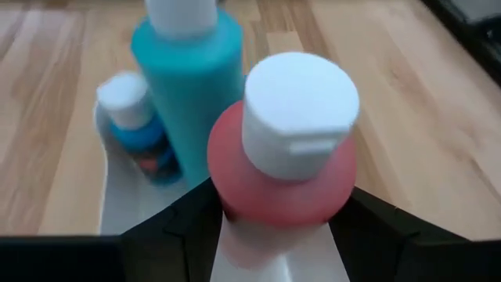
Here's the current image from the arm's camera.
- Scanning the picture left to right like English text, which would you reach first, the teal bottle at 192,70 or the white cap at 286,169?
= the teal bottle
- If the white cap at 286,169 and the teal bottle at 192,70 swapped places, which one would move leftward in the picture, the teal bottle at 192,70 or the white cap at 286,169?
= the white cap
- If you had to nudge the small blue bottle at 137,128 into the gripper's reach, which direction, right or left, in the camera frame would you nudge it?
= right
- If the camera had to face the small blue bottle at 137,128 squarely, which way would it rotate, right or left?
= left
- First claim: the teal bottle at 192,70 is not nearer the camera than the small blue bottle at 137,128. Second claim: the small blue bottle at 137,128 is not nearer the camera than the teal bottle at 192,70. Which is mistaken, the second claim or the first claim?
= the first claim
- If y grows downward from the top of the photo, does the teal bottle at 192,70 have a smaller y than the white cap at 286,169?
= yes
